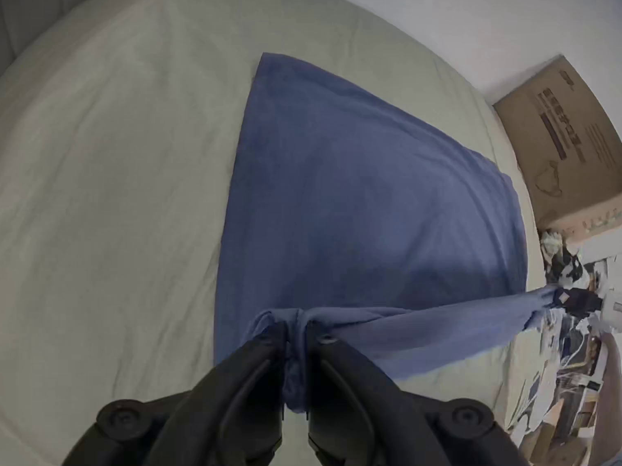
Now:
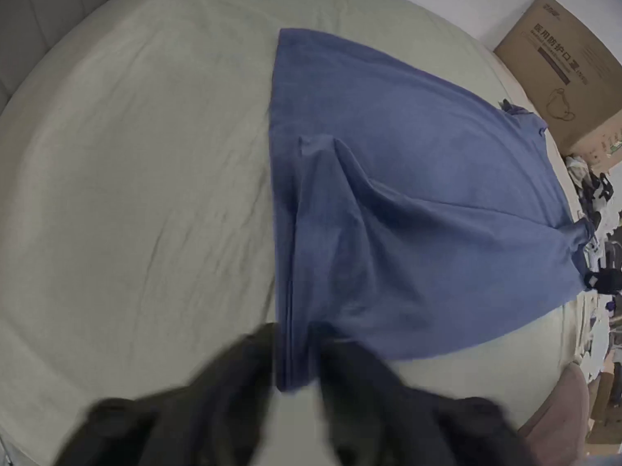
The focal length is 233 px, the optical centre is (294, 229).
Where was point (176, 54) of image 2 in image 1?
[115, 139]
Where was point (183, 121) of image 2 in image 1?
[116, 272]
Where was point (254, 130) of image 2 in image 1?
[189, 298]
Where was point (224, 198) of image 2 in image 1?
[162, 374]
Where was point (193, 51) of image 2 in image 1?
[134, 137]
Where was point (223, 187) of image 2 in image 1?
[160, 364]
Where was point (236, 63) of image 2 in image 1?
[180, 174]
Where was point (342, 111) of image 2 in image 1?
[294, 266]
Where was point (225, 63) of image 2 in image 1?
[167, 171]
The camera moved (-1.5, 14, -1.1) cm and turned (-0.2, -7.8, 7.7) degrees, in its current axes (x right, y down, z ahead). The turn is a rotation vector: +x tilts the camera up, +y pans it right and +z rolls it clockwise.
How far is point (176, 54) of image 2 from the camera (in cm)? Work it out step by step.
Match in image 1: (115, 139)
Lens distortion: too large to triangulate
Estimated depth ≈ 19.6 cm
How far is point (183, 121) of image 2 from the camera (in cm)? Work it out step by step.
Match in image 1: (116, 272)
Lens distortion: too large to triangulate
Estimated depth ≈ 16.9 cm
